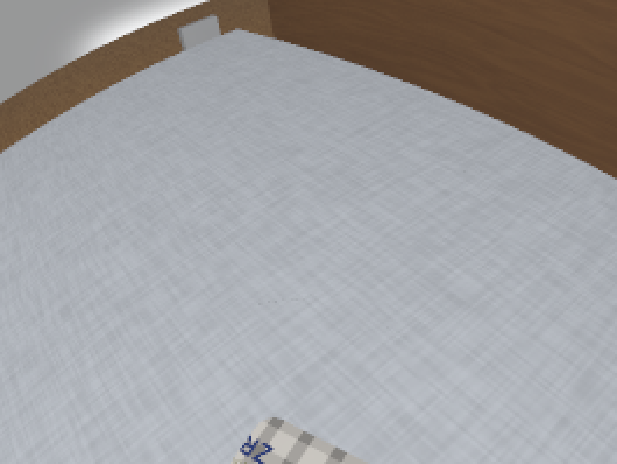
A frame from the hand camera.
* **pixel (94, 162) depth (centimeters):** 64.0
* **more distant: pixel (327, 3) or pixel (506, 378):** pixel (327, 3)
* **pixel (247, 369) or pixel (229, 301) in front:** pixel (247, 369)
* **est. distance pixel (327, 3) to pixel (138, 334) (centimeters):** 65.8
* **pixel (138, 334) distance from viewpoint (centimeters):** 38.8
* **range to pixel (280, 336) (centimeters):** 35.7
